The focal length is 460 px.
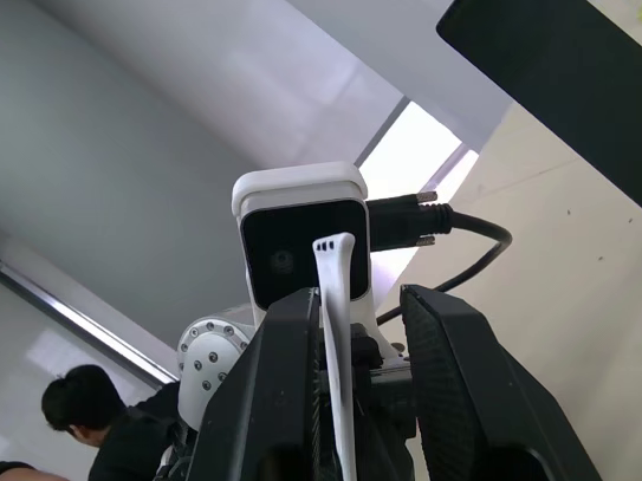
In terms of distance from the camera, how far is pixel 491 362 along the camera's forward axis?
6.6 cm

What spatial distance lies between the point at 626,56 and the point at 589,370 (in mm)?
159

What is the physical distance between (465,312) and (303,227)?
0.292 ft

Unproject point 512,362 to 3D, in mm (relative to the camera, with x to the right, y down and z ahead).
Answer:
(29, 18, 69)

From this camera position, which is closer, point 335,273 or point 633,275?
point 335,273

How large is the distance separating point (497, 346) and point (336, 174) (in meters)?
0.100

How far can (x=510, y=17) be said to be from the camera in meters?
0.176

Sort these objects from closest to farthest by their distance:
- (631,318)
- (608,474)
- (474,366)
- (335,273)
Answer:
(474,366) < (335,273) < (608,474) < (631,318)

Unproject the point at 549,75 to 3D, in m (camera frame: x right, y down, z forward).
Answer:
(0.089, -0.065, 0.182)

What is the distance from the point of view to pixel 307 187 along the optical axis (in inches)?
6.22

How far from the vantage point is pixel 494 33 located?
6.99 inches

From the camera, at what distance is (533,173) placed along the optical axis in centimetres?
50.0

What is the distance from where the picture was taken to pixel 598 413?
225mm

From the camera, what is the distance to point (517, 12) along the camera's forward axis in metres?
0.176

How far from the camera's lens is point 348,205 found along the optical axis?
15.7 centimetres

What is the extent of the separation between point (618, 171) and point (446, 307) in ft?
0.510

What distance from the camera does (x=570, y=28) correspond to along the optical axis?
0.179 m

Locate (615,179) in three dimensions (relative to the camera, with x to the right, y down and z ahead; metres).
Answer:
(0.121, -0.025, 0.192)

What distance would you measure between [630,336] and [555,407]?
221mm

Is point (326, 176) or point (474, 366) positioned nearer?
point (474, 366)

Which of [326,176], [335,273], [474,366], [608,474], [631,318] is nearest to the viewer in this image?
[474,366]

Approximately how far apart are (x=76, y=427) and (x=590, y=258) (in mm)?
1030

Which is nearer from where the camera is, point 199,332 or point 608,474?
point 608,474
